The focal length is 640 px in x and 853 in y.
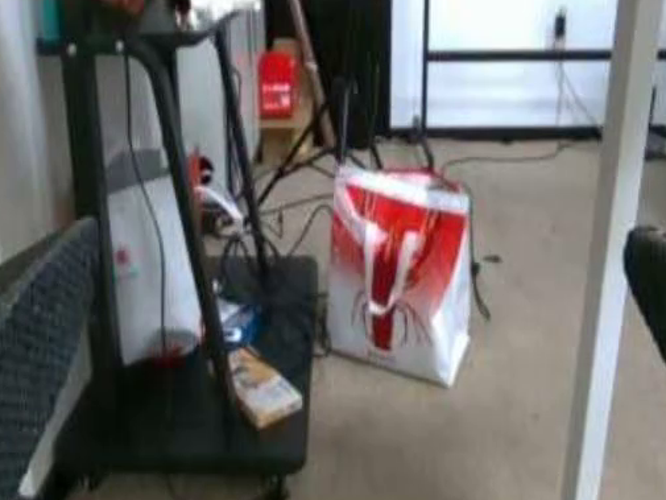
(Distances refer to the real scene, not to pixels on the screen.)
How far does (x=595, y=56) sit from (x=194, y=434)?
2.32m

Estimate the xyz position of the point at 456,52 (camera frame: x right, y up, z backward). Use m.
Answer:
(0.532, 0.641, -2.775)

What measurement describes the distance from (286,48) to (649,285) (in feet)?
8.84

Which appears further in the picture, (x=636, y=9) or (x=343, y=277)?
(x=343, y=277)

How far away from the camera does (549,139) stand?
3.00 m

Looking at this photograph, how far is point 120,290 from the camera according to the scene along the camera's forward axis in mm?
1129

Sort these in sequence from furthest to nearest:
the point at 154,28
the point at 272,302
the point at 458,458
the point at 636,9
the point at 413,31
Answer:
1. the point at 413,31
2. the point at 272,302
3. the point at 458,458
4. the point at 154,28
5. the point at 636,9

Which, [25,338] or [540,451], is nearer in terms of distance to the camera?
[25,338]

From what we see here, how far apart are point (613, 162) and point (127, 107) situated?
90.1 cm

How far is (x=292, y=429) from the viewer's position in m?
1.11

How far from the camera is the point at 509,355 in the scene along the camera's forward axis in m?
1.47

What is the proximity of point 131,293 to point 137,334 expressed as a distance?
6.1cm

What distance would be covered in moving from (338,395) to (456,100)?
186.0 centimetres

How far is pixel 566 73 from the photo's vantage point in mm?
2916

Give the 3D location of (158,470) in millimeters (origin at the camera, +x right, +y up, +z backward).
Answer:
(-291, -275, -1059)

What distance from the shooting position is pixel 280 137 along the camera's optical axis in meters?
2.55

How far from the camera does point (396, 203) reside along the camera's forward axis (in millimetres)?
1336

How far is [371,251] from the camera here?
4.405 ft

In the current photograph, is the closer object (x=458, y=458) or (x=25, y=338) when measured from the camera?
(x=25, y=338)

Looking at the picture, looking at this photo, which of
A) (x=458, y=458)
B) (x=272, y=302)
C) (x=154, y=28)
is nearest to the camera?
(x=154, y=28)

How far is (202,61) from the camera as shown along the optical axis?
5.792 ft

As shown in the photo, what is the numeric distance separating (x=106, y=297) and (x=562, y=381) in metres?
0.94

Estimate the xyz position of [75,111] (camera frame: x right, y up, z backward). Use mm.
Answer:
(-400, 160, -967)
